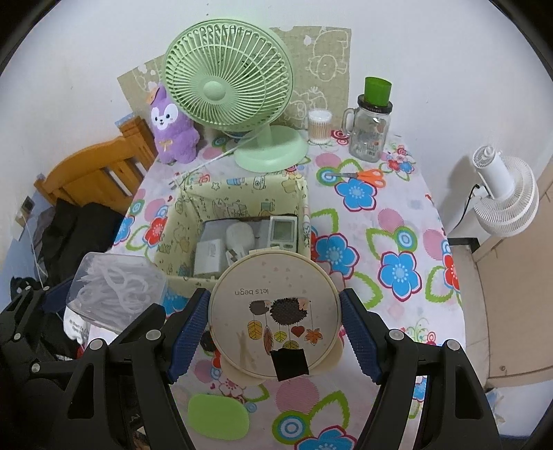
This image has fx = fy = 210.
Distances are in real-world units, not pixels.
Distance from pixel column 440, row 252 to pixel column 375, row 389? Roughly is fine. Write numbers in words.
ten inches
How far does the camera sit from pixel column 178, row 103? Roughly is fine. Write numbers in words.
twelve inches
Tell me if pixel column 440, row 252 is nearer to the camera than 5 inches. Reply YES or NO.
NO
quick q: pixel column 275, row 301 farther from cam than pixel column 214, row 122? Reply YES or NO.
NO
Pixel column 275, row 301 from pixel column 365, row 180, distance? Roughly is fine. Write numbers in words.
fifteen inches
